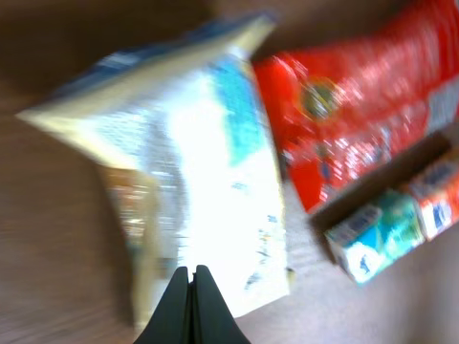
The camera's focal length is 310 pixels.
Q1. What's the grasp width for the teal pack located at (378,235), in inches?
A1. around 2.1 inches

Q2. Figure out the length of the teal pack located at (378,235). I need it in inches.
A2. around 3.1 inches

